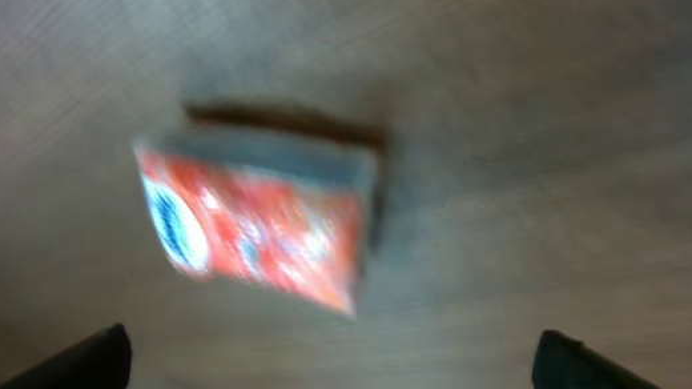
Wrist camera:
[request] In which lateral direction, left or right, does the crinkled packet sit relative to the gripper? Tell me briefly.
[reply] Left!
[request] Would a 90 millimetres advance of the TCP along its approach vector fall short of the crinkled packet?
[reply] no
